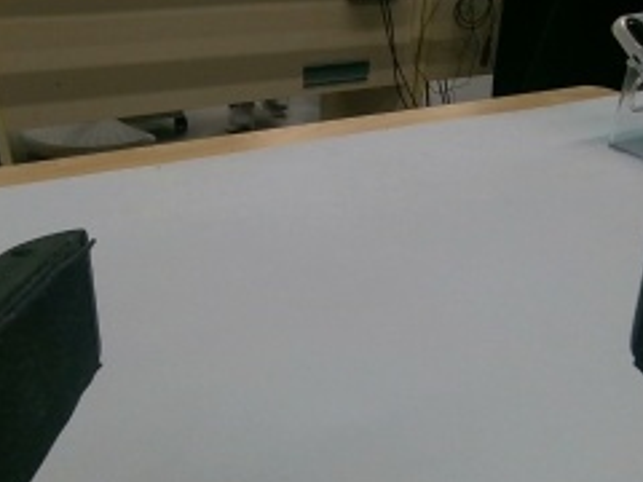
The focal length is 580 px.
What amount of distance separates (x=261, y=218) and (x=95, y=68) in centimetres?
115.2

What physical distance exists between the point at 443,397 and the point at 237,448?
0.09m

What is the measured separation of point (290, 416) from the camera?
0.753 ft

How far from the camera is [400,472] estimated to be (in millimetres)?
209

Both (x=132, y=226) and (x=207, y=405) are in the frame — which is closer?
(x=207, y=405)

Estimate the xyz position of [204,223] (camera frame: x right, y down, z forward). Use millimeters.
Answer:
(-73, -11, 361)

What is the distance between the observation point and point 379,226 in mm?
368

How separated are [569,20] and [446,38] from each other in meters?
0.41

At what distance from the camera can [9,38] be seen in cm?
122.1

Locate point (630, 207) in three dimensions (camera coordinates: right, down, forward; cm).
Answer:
(21.1, -2.3, 40.3)

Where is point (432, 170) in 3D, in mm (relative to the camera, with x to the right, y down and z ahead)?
(84, -55, 447)

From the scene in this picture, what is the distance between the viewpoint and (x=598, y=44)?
1.31 meters

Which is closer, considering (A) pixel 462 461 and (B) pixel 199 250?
(A) pixel 462 461

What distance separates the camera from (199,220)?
0.36 meters

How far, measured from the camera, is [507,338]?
27.7 cm

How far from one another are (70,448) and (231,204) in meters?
0.20

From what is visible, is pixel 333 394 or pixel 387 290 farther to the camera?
pixel 387 290

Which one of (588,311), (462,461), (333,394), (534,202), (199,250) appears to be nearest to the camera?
(462,461)

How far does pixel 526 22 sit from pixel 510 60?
3.98 inches

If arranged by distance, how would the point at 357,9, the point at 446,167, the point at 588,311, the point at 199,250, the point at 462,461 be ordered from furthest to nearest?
the point at 357,9 > the point at 446,167 > the point at 199,250 > the point at 588,311 > the point at 462,461

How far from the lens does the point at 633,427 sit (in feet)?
0.76

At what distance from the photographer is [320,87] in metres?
1.63

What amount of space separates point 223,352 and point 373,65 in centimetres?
151.9
